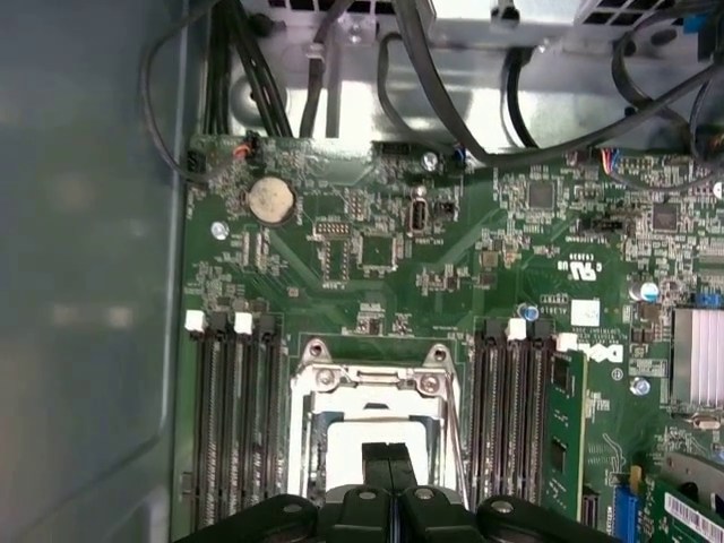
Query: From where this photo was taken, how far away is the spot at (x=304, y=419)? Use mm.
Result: approximately 199 mm
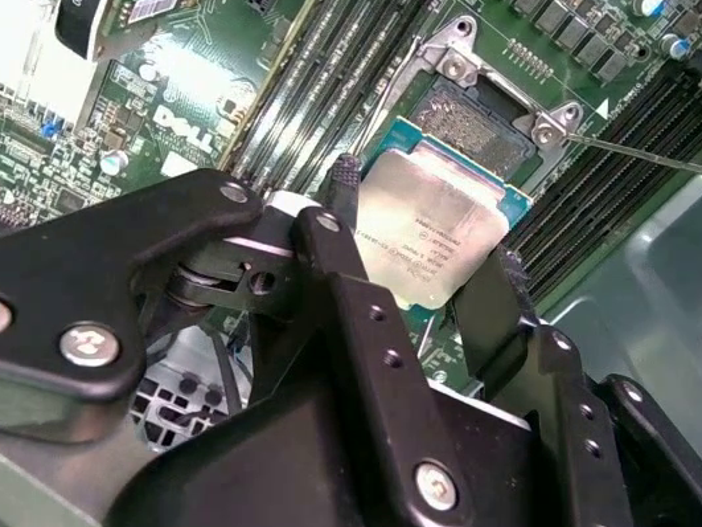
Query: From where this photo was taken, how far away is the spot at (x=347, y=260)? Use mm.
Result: approximately 102 mm
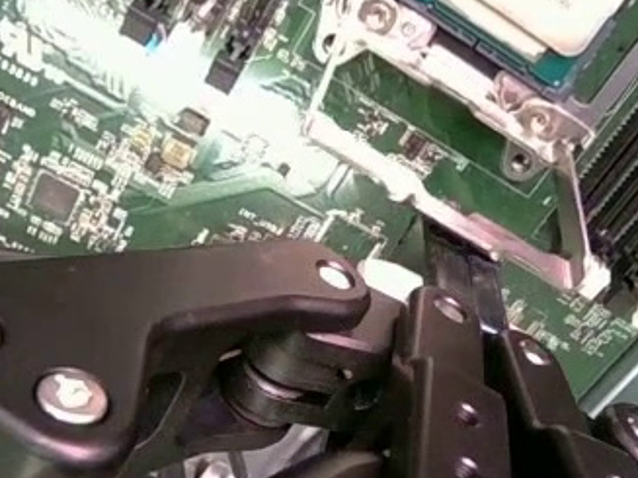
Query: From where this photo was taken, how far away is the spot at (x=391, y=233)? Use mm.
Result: approximately 212 mm
